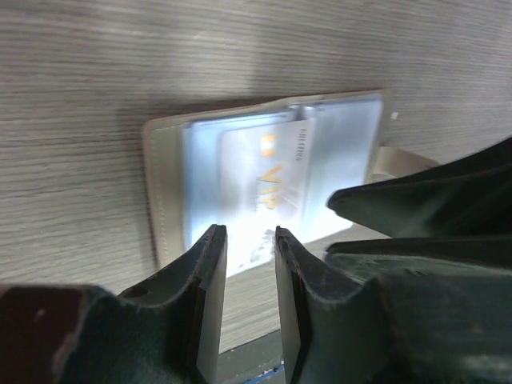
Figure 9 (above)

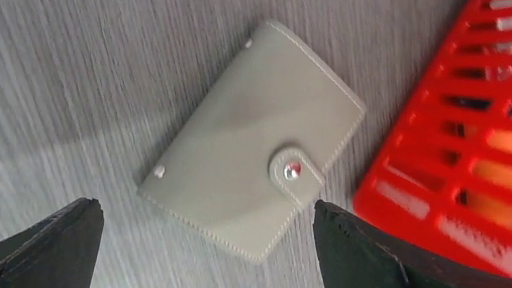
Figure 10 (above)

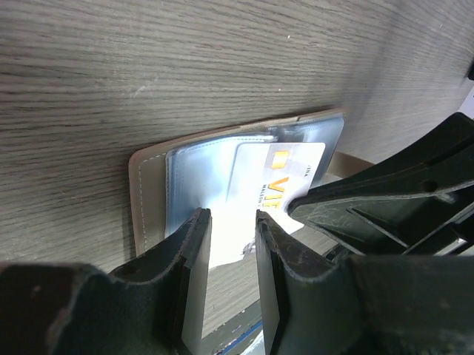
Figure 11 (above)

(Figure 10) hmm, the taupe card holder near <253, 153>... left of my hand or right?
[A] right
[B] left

[A]

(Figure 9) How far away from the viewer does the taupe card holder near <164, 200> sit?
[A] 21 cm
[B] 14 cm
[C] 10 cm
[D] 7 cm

[B]

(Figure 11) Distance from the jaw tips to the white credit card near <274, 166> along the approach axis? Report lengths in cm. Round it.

3 cm.

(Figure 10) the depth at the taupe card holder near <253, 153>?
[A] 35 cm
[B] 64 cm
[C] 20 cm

[C]

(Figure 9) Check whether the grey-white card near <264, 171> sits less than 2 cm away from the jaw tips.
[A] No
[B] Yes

[A]

